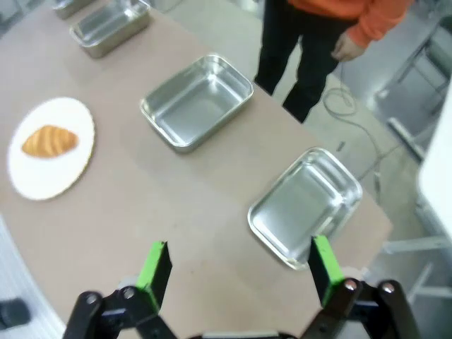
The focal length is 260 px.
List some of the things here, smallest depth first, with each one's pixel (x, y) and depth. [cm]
- croissant: [50, 140], 39.8 cm
- white plate: [34, 179], 40.5 cm
- metal tray: [316, 195], 43.4 cm
- white table: [434, 180], 45.9 cm
- metal tray: [189, 107], 47.2 cm
- metal tray: [106, 27], 52.4 cm

